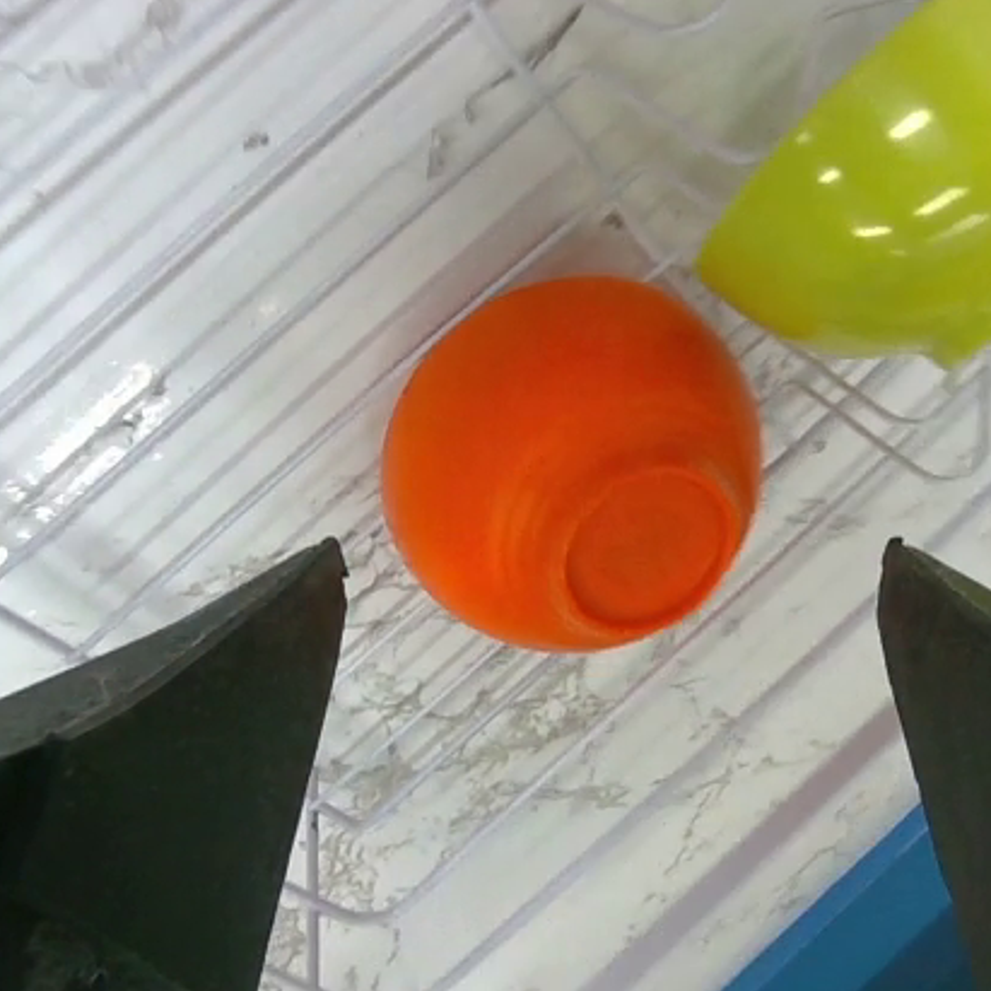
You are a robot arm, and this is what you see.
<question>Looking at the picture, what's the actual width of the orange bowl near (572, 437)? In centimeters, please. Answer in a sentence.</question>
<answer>The physical width of the orange bowl near (572, 437) comes out to 9.9 cm.</answer>
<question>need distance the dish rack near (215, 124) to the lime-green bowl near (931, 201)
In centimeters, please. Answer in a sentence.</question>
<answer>Between the dish rack near (215, 124) and the lime-green bowl near (931, 201), the distance is 17.2 cm.</answer>
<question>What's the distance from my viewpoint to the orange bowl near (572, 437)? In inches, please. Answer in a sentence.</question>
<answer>The estimated depth of the orange bowl near (572, 437) from the camera is 8.8 in.</answer>
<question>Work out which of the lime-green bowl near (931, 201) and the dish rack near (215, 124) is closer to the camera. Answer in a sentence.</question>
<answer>Measured from the camera, the closer of the lime-green bowl near (931, 201) and the dish rack near (215, 124) is the lime-green bowl.</answer>
